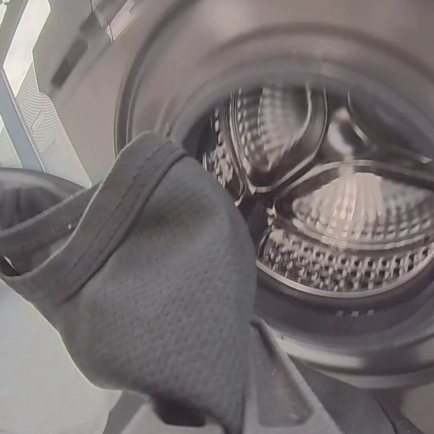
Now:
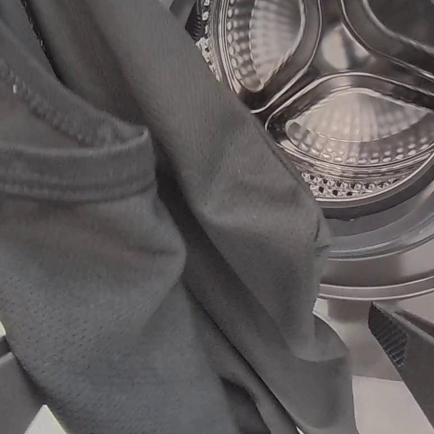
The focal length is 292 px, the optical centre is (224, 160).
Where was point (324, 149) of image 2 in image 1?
[330, 226]
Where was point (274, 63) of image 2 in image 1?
[283, 147]
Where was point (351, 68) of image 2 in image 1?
[355, 154]
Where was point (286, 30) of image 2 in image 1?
[293, 115]
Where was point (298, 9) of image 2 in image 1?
[306, 101]
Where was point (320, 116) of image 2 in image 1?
[325, 196]
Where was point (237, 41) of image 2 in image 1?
[247, 129]
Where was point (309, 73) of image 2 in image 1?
[316, 158]
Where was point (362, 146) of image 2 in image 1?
[367, 223]
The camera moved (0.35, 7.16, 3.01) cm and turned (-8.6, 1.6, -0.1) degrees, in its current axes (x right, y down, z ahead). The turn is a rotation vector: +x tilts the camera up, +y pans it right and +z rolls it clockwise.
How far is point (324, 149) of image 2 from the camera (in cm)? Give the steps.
In image 1: (330, 226)
Lens distortion: too large to triangulate
Depth: about 56.2 cm
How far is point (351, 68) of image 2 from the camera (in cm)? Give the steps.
In image 1: (355, 154)
Lens distortion: too large to triangulate
Depth: about 45.1 cm
